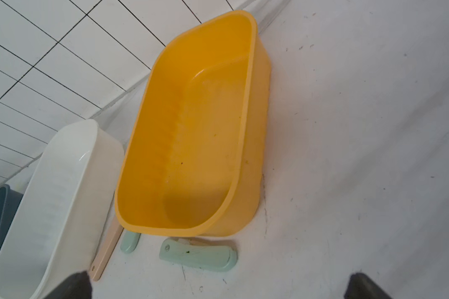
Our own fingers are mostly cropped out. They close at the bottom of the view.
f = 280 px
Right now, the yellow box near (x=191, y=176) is 0.251 m from the gripper tips.
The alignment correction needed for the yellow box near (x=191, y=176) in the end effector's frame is 0.036 m left and 0.115 m down.
